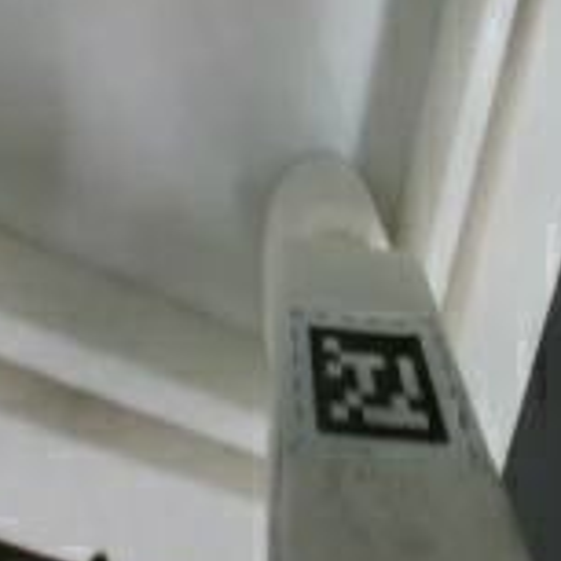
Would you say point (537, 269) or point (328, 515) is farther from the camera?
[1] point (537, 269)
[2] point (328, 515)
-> [1] point (537, 269)
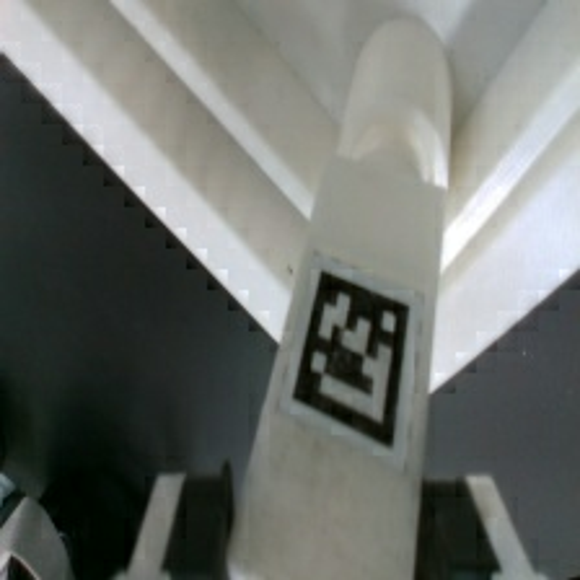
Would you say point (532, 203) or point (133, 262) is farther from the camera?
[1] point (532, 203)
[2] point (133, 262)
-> [2] point (133, 262)
